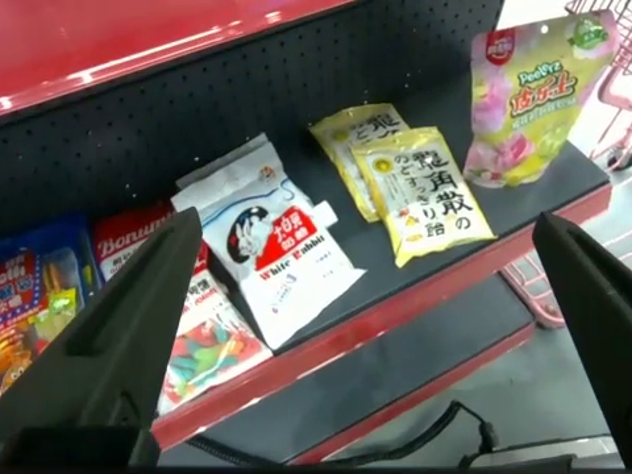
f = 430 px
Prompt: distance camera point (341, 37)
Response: ~56.2 centimeters

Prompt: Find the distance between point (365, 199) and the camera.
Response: ~56.5 centimeters

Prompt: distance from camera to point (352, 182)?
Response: ~57.8 centimeters

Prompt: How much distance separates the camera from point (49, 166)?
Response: ~51.5 centimeters

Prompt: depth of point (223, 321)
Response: ~47.5 centimeters

